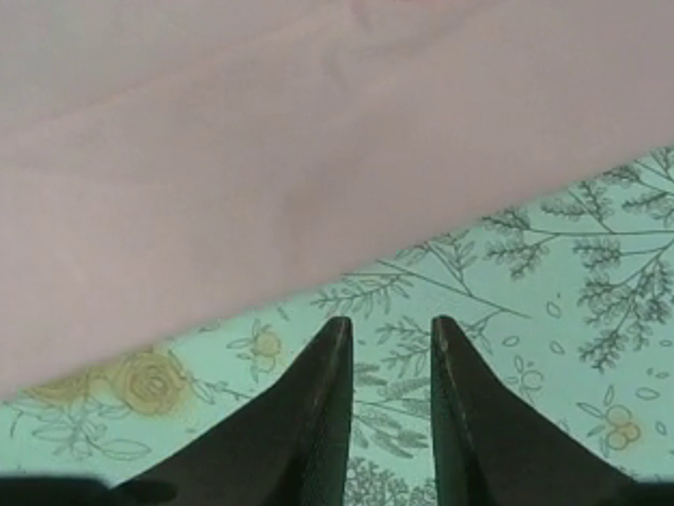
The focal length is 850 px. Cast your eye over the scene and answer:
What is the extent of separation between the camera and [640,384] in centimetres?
32.7

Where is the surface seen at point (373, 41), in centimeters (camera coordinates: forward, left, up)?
(32.3, -1.4, 8.1)

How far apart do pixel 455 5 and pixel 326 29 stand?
0.050 metres

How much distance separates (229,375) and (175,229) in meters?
0.063

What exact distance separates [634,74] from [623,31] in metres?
0.017

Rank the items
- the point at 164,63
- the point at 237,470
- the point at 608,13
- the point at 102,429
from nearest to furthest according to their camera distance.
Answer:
the point at 237,470 < the point at 608,13 < the point at 164,63 < the point at 102,429

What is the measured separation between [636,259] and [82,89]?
0.747 ft

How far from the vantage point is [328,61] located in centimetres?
32.7

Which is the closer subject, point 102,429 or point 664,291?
point 664,291

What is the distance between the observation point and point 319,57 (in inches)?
12.88

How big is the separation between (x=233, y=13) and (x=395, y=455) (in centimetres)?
18.6

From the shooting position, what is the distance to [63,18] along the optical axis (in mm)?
338

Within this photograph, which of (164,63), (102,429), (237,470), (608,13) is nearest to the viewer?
(237,470)

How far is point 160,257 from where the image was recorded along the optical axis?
1.135 feet

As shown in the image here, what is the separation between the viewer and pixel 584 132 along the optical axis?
0.317 meters

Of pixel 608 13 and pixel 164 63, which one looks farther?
pixel 164 63

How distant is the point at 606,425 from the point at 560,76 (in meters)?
0.138

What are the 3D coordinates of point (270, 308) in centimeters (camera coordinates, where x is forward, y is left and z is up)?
(34.3, 2.6, -2.2)

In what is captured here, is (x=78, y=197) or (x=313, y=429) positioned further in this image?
(x=78, y=197)

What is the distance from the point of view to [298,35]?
1.073 ft

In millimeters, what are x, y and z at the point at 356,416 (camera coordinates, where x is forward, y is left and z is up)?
(344, -8, -66)

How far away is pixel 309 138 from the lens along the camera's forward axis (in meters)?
0.332

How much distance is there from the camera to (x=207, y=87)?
0.334 m
